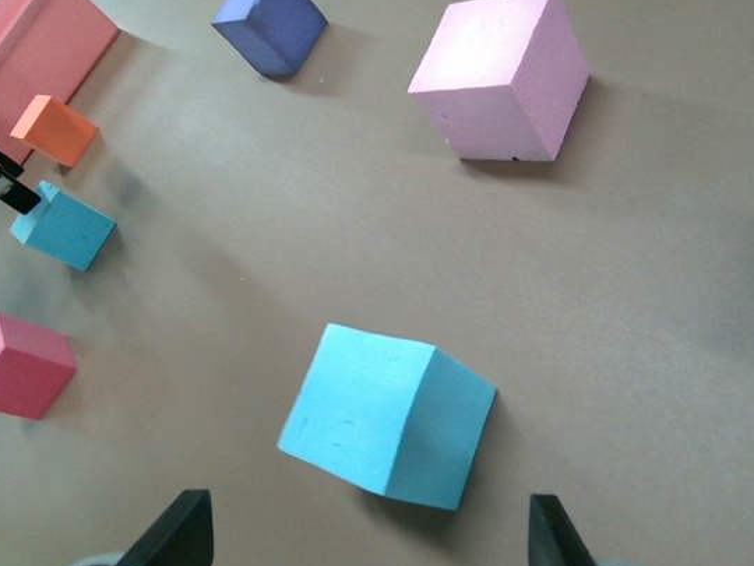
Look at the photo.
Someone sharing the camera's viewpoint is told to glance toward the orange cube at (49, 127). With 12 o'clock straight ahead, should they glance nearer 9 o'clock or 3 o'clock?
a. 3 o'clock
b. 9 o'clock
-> b. 9 o'clock
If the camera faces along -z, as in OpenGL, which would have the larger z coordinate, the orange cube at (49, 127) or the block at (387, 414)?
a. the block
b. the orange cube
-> a. the block
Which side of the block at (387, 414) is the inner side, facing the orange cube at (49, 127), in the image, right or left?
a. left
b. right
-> a. left
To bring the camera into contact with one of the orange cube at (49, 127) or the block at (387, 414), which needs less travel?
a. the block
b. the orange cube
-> a. the block
